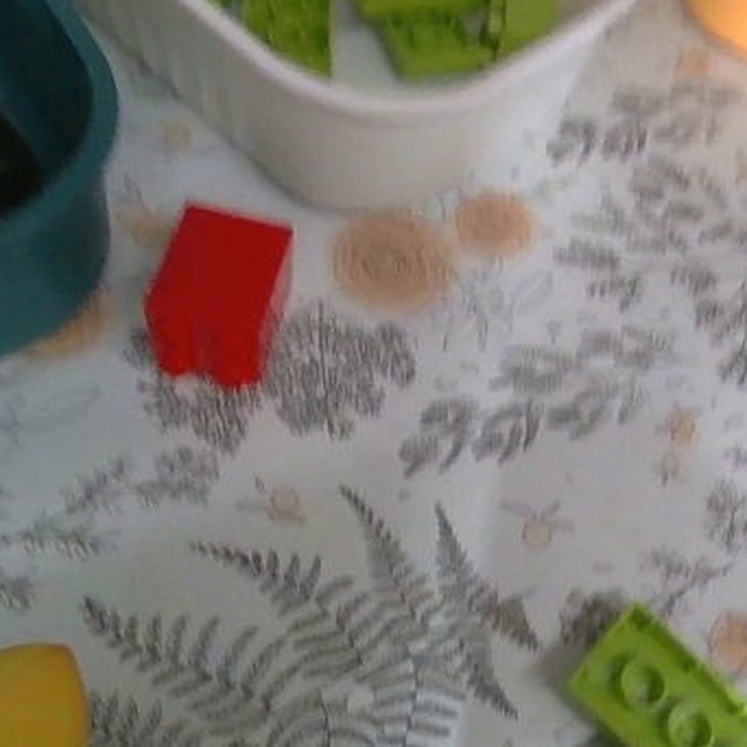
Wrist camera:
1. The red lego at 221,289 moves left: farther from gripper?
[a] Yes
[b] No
[a] Yes
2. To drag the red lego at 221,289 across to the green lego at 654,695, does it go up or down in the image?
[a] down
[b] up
[a] down
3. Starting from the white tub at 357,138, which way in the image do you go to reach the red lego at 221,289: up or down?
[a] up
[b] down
[b] down
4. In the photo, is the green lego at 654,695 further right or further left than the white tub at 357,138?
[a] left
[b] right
[b] right
